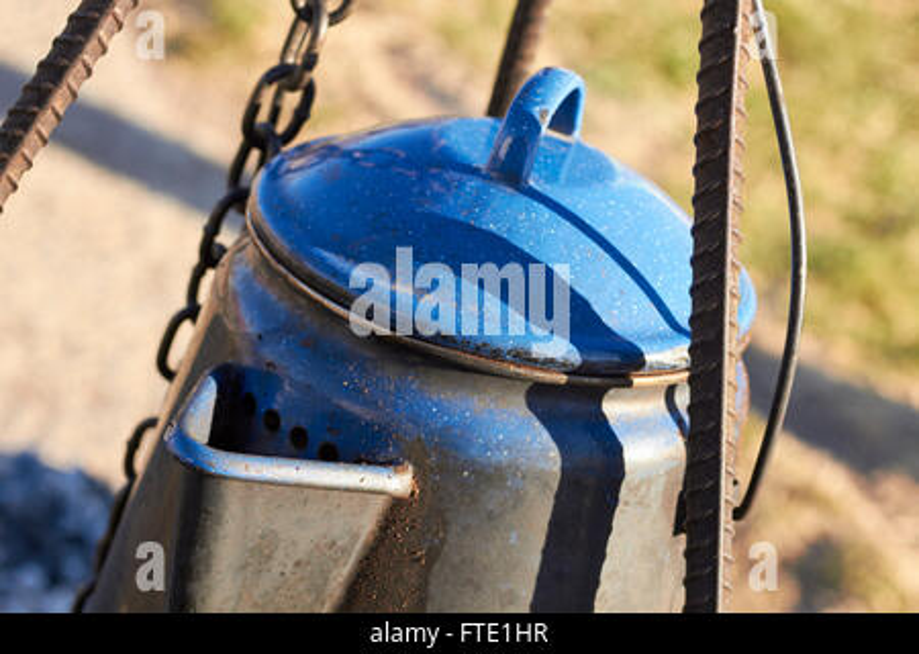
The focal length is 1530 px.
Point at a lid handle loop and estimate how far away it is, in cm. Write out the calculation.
Pixel: (534, 121)
Endpoints: (497, 176), (572, 74)
Apparent span = √((572 - 497)² + (176 - 74)²) = 127 px
Physical span ≈ 4.2 cm
Distance = focal length · physical span / apparent span = 1530 · 4.2 / 127 = 50.6 cm
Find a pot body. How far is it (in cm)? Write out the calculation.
Pixel: (395, 413)
Endpoints: (150, 456), (676, 505)
Apparent span = √((676 - 150)² + (505 - 456)²) = 528 px
Physical span ≈ 16.6 cm
Distance = focal length · physical span / apparent span = 1530 · 16.6 / 528 = 48.1 cm
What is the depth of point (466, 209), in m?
0.493
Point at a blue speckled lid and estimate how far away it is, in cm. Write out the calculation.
Pixel: (499, 229)
Endpoints: (258, 184), (752, 295)
Apparent span = √((752 - 258)² + (295 - 184)²) = 506 px
Physical span ≈ 16.3 cm
Distance = focal length · physical span / apparent span = 1530 · 16.3 / 506 = 49.3 cm
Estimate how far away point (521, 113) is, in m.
0.499
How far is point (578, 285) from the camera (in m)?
0.483
